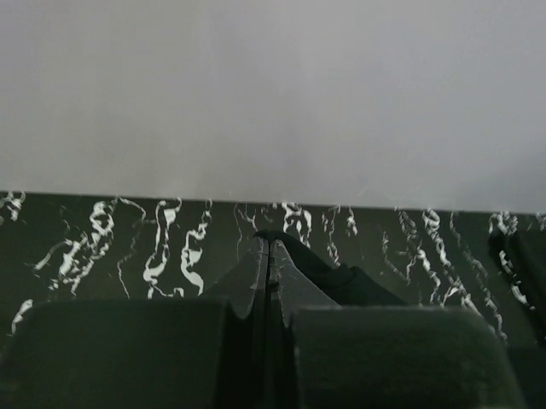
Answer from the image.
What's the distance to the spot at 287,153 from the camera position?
36.7 cm
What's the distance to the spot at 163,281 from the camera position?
36.0 cm
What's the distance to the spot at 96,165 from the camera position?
35.4 cm
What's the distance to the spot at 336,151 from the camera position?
37.0 cm
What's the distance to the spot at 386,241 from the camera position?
45.6 cm
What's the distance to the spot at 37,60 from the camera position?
24.4 cm
